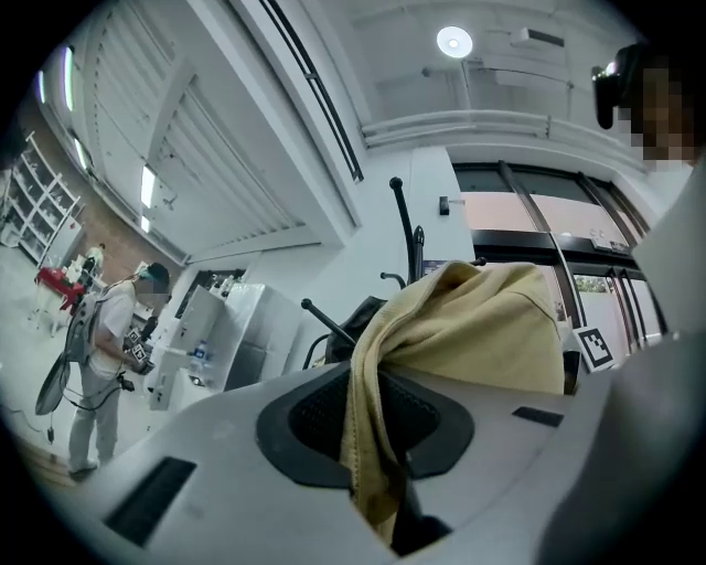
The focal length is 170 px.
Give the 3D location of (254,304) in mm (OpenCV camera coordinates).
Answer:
(-545, 118, 817)

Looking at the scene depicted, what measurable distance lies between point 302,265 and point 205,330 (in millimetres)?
986

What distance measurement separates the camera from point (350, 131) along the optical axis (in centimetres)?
205.5

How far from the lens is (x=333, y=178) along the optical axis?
120.0cm

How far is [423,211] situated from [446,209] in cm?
21.8

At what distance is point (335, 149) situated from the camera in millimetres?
1077

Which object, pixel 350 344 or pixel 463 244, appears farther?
pixel 463 244

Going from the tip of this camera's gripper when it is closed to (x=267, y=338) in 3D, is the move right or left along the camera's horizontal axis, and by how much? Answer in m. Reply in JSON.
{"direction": "left", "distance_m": 0.505}

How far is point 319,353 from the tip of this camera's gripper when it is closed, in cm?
82.0

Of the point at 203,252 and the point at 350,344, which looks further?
the point at 203,252

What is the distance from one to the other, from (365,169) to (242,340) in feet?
8.923

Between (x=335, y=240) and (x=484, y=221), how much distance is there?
160.4cm

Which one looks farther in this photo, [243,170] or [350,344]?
[243,170]

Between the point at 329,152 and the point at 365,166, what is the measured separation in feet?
5.673

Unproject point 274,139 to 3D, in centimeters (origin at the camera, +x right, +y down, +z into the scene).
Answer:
(-47.5, -83.8, 74.1)

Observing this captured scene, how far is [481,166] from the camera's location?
202.7 cm

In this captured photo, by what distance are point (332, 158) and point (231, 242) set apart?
8.176ft

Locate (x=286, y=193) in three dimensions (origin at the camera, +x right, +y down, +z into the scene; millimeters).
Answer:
(-512, -660, 1103)

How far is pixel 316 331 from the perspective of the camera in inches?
42.84

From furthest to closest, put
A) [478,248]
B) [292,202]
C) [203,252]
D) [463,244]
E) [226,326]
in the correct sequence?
1. [203,252]
2. [478,248]
3. [292,202]
4. [463,244]
5. [226,326]

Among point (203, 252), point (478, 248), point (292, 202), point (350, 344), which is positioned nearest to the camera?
point (350, 344)

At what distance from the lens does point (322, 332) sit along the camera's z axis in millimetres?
1069

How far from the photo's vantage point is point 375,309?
29.5cm

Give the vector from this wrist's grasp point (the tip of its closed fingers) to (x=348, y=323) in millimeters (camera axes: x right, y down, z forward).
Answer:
(-21, 22, 184)

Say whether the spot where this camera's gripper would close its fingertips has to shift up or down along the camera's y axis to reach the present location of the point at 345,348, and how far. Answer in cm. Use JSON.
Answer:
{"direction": "down", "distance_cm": 5.8}

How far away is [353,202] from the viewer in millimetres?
1378

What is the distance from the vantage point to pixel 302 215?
1.271 meters
